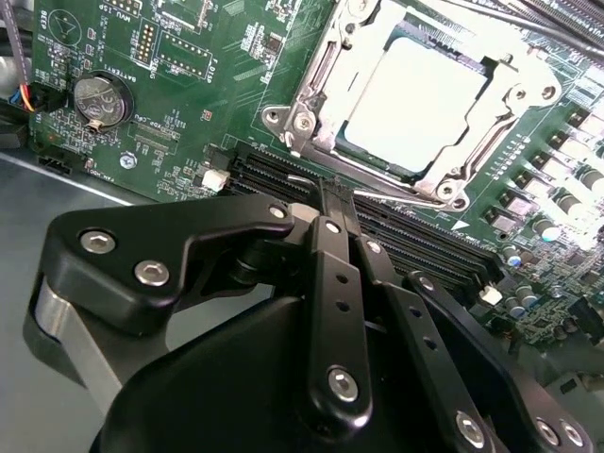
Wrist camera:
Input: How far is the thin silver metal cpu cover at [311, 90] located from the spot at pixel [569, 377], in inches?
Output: Around 7.5 inches.
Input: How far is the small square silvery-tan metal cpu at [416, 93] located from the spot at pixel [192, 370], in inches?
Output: Around 4.9 inches.
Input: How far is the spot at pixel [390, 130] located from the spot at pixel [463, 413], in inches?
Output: Around 4.2 inches.
